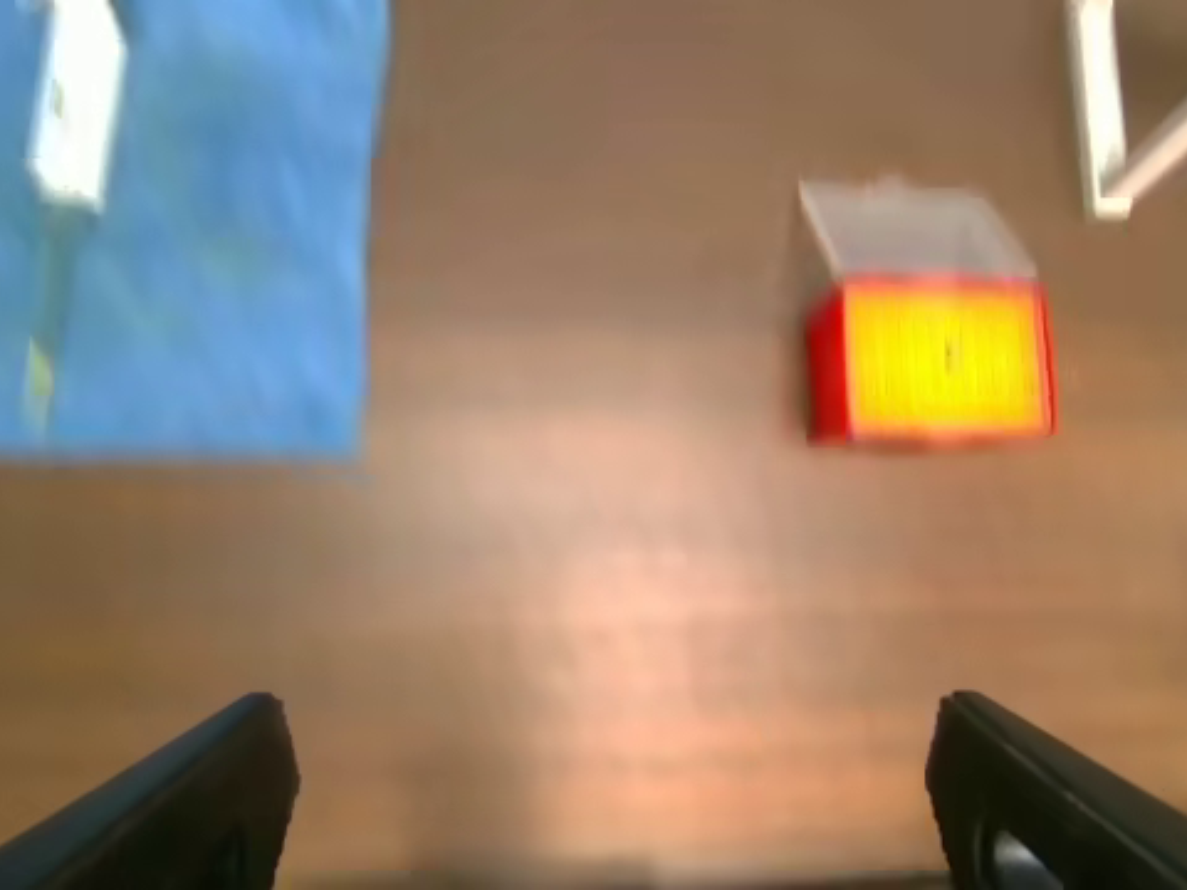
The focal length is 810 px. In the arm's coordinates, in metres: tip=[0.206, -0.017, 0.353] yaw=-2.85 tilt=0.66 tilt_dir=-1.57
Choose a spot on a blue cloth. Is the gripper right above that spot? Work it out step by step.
Blue cloth: pixel (213, 223)
Going straight down, the gripper lands at: (495, 609)
Offset right in the picture ≈ -0.165 m
Offset up in the picture ≈ 0.209 m
Picture right, in the arm's axes = (cos(yaw), sin(yaw)) = (cos(-2.85), sin(-2.85)) = (-0.958, -0.287)
Picture up, in the arm's axes = (-sin(yaw), cos(yaw)) = (0.287, -0.958)
Move = offset right * picture right + offset up * picture up = -0.165 * (-0.958, -0.287) + 0.209 * (0.287, -0.958) = (0.218, -0.153) m
Goal = tip + move = (0.206, -0.017) + (0.218, -0.153) = (0.424, -0.170) m
Length of the move = sqrt(0.218^2 + (-0.153)^2) = 0.266 m
Lined up (within 0.02 m)? 0.266 >= 0.02, so no
